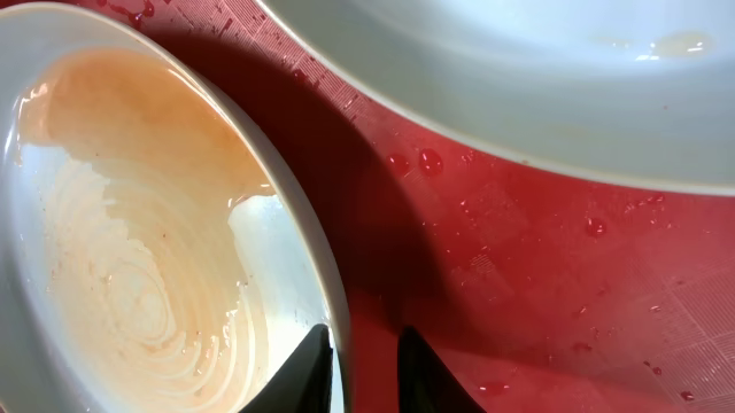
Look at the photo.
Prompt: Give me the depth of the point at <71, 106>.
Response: The camera is 12.0 centimetres from the point at <71, 106>.

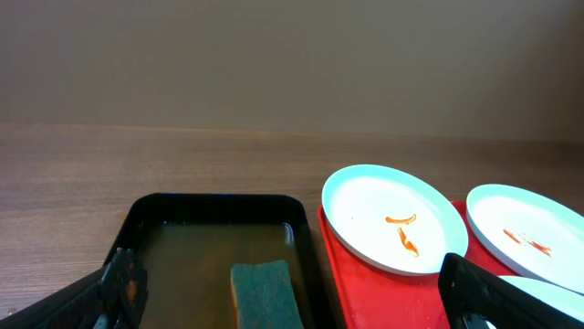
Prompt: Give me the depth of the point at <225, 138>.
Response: The camera is 56.5 centimetres from the point at <225, 138>.

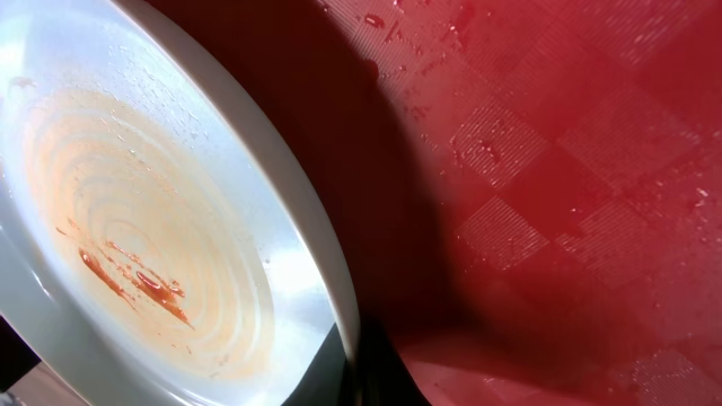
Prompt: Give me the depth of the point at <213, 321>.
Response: The camera is 12.6 centimetres from the point at <213, 321>.

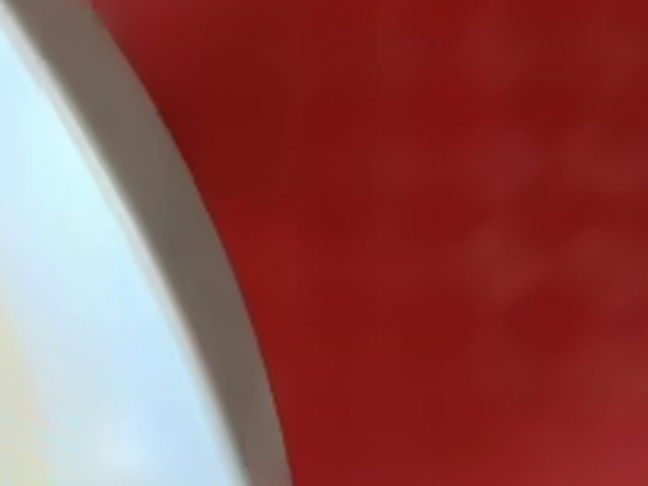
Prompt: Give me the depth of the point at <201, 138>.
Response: The camera is 18.8 centimetres from the point at <201, 138>.

